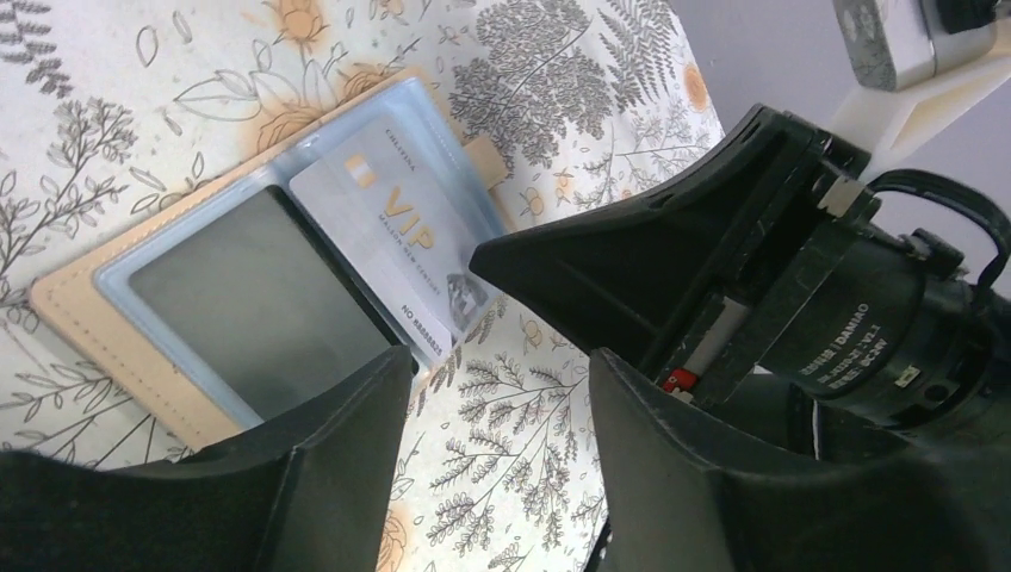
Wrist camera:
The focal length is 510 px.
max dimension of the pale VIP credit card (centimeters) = 8.6
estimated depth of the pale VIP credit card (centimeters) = 18.8
